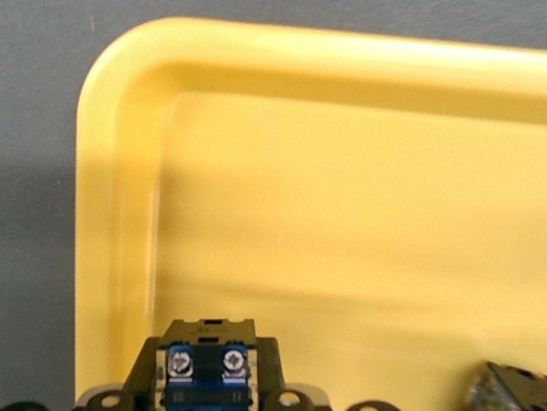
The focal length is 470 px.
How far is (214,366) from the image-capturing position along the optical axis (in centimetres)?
12.8

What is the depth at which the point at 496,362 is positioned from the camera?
217mm

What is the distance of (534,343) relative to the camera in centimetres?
21.5

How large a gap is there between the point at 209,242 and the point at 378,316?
0.268 ft

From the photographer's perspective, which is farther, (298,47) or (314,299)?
(314,299)

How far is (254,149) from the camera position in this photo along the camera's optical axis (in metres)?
0.19

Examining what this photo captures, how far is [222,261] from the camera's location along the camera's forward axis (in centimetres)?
20.4

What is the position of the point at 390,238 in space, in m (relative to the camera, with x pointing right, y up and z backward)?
(0.049, -0.014, -0.203)

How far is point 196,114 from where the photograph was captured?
189 millimetres

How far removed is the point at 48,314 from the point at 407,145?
18.0cm

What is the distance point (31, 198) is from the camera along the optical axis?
0.661 ft

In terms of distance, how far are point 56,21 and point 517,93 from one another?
178 mm

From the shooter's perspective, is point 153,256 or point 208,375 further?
point 153,256

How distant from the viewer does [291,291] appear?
0.21 meters

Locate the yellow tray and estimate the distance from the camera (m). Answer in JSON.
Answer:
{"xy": [325, 192], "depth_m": 0.198}

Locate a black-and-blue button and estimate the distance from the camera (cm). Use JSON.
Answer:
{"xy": [208, 380], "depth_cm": 12.5}

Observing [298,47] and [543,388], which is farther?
[543,388]

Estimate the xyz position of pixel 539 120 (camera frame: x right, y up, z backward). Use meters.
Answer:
(0.102, 0.033, -0.190)

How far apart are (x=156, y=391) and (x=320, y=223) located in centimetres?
10.2
